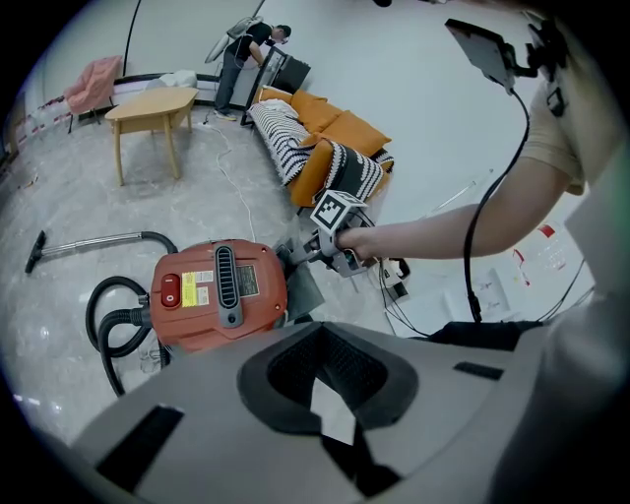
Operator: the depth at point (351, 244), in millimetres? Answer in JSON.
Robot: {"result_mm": 273}
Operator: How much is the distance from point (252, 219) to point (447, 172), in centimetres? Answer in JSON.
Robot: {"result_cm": 130.1}
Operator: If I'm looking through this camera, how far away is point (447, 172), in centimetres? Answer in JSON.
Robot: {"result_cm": 73.7}
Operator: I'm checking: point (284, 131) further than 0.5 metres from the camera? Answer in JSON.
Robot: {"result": true}
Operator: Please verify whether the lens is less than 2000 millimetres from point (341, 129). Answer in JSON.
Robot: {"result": true}
